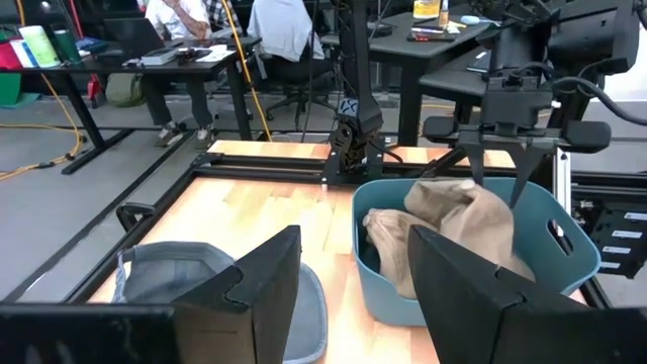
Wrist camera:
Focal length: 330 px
**Give me the depth of the dark swivel chair near x=302, y=70. Use a full sentence.**
The z-distance from the camera to the dark swivel chair near x=302, y=70 is 3.22m.

**What's the distance from my viewpoint to the spot at x=364, y=241? Use a full sentence.**
The depth of the spot at x=364, y=241 is 0.49m.

**What's the z-distance of the spot at x=293, y=23 from the camera? Use a full sentence.**
The spot at x=293, y=23 appears at a camera distance of 3.09m.

